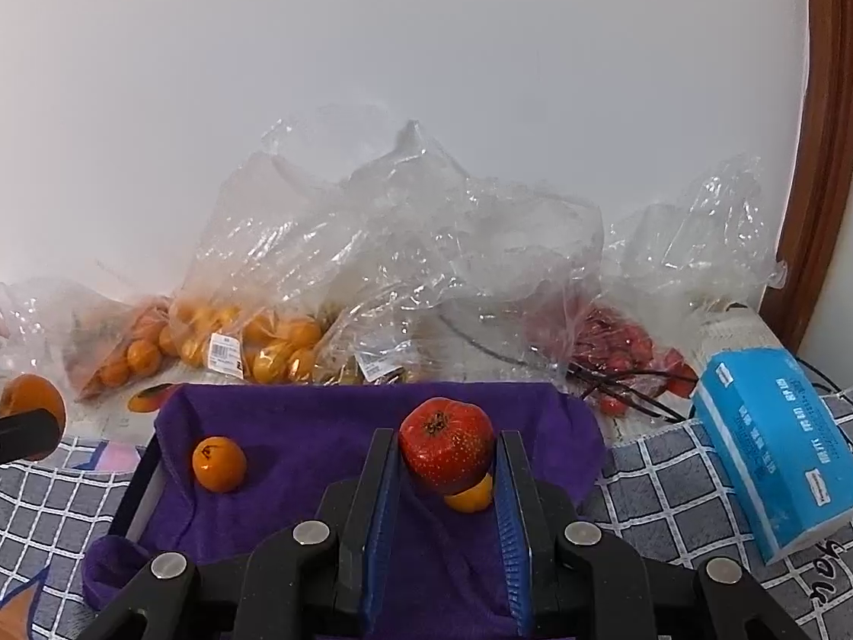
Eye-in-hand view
[request] Is the small orange at pixel x=219, y=464 or the red fruit at pixel x=445, y=445 the nearer one?
[reply] That's the red fruit.
[request] need width of the red fruit at pixel x=445, y=445
[reply] It's about 0.025 metres across.
[request] How far apart are the small orange at pixel x=219, y=464 and the red fruit at pixel x=445, y=445 in real space, point to point?
[reply] The distance is about 0.266 metres.
